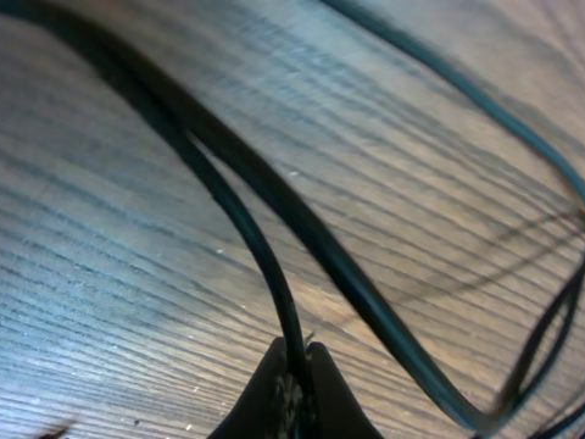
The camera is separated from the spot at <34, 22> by 3.7 inches.
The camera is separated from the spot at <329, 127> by 4.9 inches.
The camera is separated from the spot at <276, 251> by 5.5 inches.
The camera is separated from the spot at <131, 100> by 4.2 inches.
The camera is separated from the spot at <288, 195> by 5.2 inches.
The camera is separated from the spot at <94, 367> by 5.6 inches.
